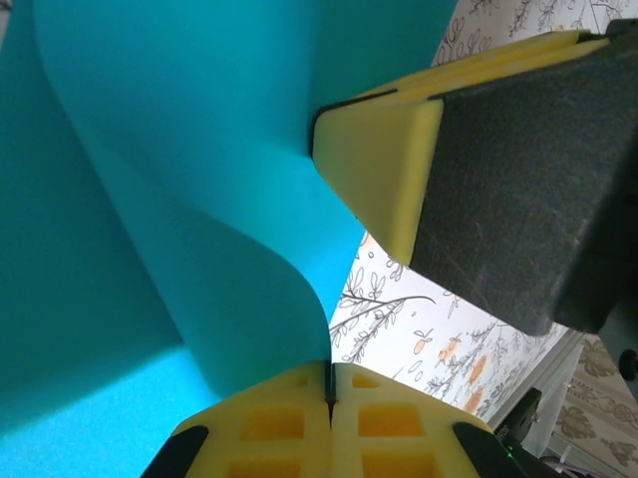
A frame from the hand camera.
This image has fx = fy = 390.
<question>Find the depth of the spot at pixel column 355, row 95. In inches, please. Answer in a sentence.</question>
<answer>Looking through the camera, the spot at pixel column 355, row 95 is about 4.3 in away.</answer>
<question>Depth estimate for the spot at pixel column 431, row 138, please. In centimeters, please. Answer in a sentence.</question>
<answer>Measured from the camera, the spot at pixel column 431, row 138 is 7.1 cm away.</answer>
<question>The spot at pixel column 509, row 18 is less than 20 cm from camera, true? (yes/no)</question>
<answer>yes</answer>
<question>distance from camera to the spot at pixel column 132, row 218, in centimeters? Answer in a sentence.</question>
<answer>The spot at pixel column 132, row 218 is at a depth of 7.9 cm.</answer>
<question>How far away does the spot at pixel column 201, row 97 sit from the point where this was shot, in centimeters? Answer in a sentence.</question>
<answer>The depth of the spot at pixel column 201, row 97 is 8.0 cm.</answer>
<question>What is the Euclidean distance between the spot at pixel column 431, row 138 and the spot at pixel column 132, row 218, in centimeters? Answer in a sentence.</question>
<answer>A straight line from the spot at pixel column 431, row 138 to the spot at pixel column 132, row 218 would be 6.1 cm long.</answer>
